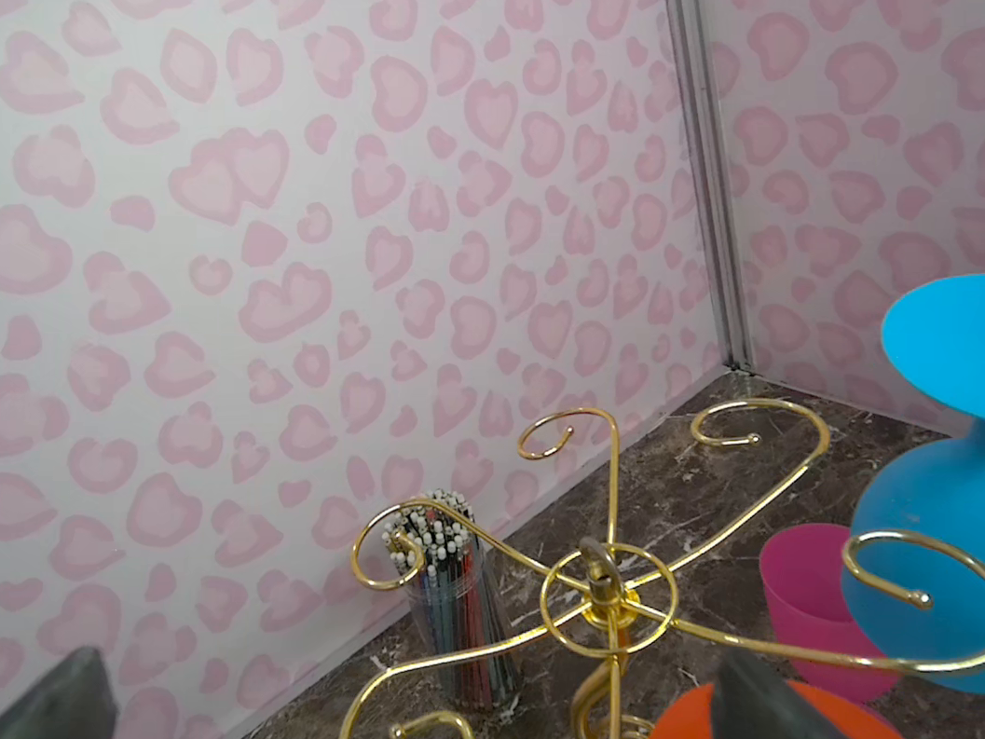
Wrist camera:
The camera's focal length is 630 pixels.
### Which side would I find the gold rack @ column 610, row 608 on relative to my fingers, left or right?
right

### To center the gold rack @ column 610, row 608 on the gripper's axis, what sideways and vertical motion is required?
right 8.9 centimetres; down 12.9 centimetres

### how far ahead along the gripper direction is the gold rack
12.3 centimetres

